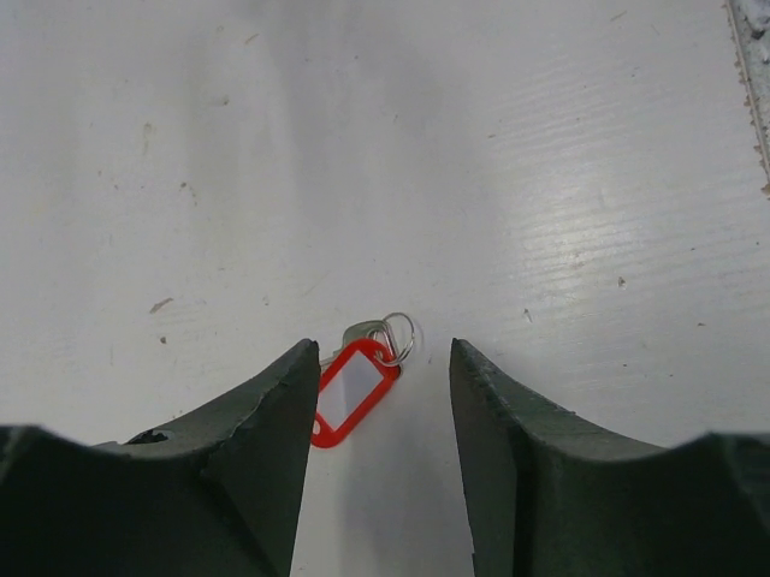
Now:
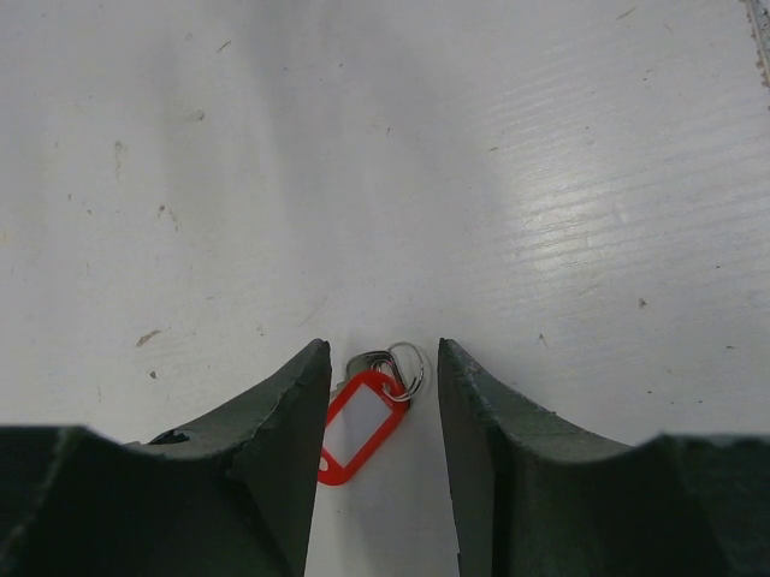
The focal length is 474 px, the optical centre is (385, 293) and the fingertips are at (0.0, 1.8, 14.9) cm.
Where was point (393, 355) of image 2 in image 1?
[387, 324]
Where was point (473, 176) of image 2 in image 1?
[471, 161]
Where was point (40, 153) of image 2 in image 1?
[76, 131]
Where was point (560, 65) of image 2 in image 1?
[555, 62]
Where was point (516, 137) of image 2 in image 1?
[513, 126]
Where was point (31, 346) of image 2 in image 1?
[52, 311]
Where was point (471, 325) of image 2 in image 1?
[462, 298]
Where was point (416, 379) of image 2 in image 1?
[407, 346]
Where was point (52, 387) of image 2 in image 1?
[68, 350]
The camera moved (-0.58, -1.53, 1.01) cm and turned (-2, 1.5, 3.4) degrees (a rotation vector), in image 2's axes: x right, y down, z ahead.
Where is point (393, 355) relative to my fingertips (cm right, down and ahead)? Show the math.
In image 1: (387, 324)
Lens distortion: small
With the camera's turn undone = (387, 324) rotated by (2, -1.5, -3.4) degrees = (376, 308)
Shift in y = 308 - 355 = -47 px
Pixels from centre = 308 - 293 = 15 px
Depth = (focal length * move down - pixels from centre * move ahead) / shift = (474 * (-1.53) - 15 * 1.01) / (-47) = (-725.22 - 15.15) / (-47) = -740.37 / (-47) = 15.8 cm
Right of the camera = (x - centre x) * depth / focal length = (393 - 385) * 15.8 / 474 = 0.3 cm
Down from the camera = (y - centre y) * depth / focal length = (355 - 293) * 15.8 / 474 = 2.1 cm
Offset = (right, down, depth) - fingertips = (0.3, 2.1, 15.8) - (0.0, 1.8, 14.9) = (0.3, 0.3, 0.9) cm
Between the fingers? yes
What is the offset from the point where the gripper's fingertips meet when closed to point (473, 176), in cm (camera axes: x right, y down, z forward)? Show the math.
In image 1: (471, 161)
Lens distortion: small
With the camera's turn undone = (471, 161) rotated by (2, -1.5, -3.4) degrees = (451, 139)
Shift in y = 139 - 176 = -37 px
Pixels from centre = 139 - 293 = -154 px
Depth = (focal length * move down - pixels from centre * move ahead) / shift = (474 * (-1.53) - (-154) * 1.01) / (-37) = (-725.22 - (-155.54)) / (-37) = -569.68 / (-37) = 15.4 cm
Right of the camera = (x - centre x) * depth / focal length = (473 - 385) * 15.4 / 474 = 2.9 cm
Down from the camera = (y - centre y) * depth / focal length = (176 - 293) * 15.4 / 474 = -3.8 cm
Offset = (right, down, depth) - fingertips = (2.9, -3.8, 15.4) - (0.0, 1.8, 14.9) = (2.9, -5.6, 0.5) cm
Between the fingers? no
